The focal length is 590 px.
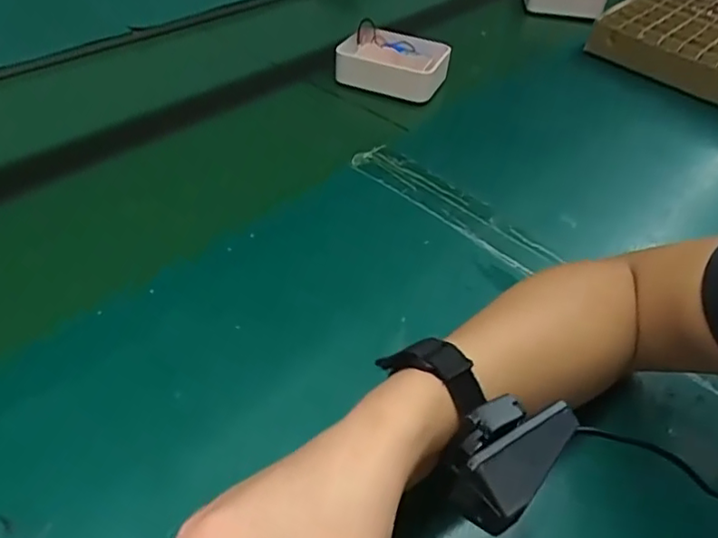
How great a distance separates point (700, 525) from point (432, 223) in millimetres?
300

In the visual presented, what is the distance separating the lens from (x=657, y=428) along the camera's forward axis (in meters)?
0.416

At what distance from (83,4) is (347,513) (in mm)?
1311

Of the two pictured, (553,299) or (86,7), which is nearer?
(553,299)

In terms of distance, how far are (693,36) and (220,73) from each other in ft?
2.113

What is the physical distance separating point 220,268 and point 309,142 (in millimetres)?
247

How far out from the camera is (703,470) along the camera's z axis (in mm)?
403

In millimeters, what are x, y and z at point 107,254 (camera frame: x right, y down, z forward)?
(-254, -15, 598)

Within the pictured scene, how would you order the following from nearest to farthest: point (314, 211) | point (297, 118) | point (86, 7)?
point (314, 211)
point (297, 118)
point (86, 7)

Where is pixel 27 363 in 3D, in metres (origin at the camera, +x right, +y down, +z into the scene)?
(-0.223, 0.064, 0.398)

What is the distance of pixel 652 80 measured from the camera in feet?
2.648

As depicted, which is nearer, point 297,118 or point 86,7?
point 297,118

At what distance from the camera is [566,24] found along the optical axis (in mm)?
915

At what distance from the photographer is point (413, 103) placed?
0.712m

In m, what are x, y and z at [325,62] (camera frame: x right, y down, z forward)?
(-0.041, -0.253, 0.724)

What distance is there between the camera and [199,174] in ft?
2.237

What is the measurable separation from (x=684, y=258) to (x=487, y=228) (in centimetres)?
18.9

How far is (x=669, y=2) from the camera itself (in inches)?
35.35

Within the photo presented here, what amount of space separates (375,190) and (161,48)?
40.3cm

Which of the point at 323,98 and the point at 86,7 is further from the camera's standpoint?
the point at 86,7

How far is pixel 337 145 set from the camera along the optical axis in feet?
2.178

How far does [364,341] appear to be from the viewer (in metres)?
0.445

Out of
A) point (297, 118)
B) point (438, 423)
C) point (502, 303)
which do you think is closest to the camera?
point (438, 423)
